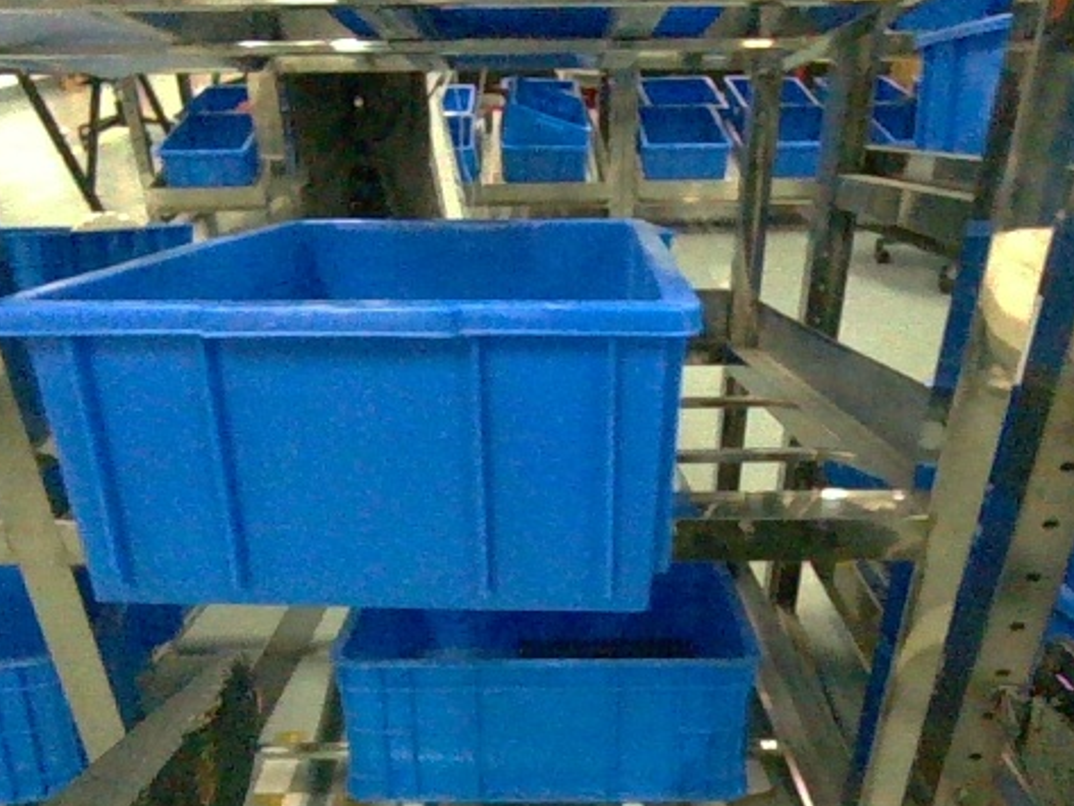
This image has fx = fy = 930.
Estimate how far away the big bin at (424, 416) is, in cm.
47.8
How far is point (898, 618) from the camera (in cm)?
71.8
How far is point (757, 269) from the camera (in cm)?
128.2
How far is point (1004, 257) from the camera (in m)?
0.560
